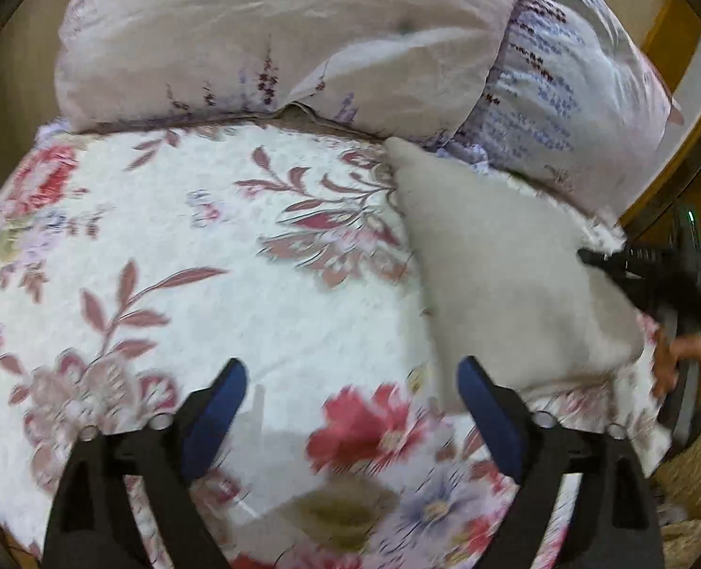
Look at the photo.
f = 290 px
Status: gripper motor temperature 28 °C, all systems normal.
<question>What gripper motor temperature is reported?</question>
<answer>The reported gripper motor temperature is 28 °C.</answer>
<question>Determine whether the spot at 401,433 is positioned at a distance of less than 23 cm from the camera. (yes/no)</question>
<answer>yes</answer>
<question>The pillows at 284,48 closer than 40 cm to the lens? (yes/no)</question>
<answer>yes</answer>
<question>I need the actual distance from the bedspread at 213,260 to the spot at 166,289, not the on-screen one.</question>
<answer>3.9 cm</answer>
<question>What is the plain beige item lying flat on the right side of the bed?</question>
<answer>It is a folded piece of plain beige cloth.</answer>
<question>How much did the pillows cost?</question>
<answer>Can't tell from the photo.</answer>
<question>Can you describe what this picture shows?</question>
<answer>A bed with a white floral cover, patterned pillows at the far end and a folded beige cloth on top, with dark gripper parts in the foreground and a hand holding another dark device at the right edge.</answer>
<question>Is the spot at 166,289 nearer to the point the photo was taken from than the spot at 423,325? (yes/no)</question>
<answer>yes</answer>
